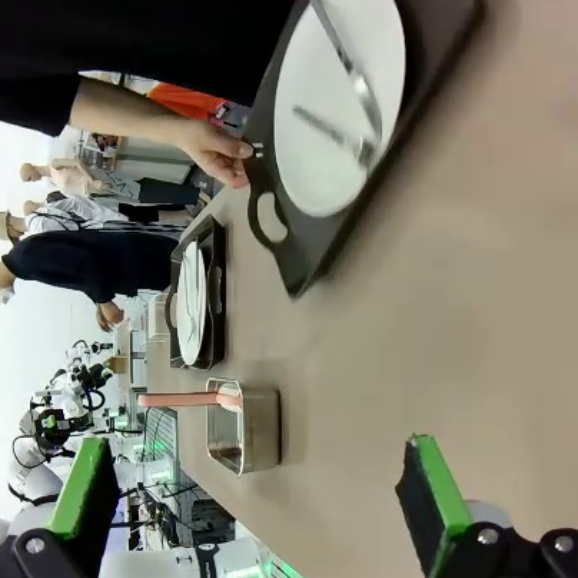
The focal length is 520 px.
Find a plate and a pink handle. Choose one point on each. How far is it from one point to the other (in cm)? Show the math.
Plate: at (192, 339), depth: about 107.9 cm
Pink handle: at (196, 397), depth: about 71.0 cm
Gap across the image: about 8.6 cm
Depth gap = 107.9 - 71.0 = 36.9 cm
Straight-line distance = sqrt(gap across the image^2 + depth gap^2) = sqrt(8.6^2 + 36.9^2) = 37.9 cm
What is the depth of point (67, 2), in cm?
58.7
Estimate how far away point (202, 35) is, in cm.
70.8
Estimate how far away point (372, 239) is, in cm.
48.2
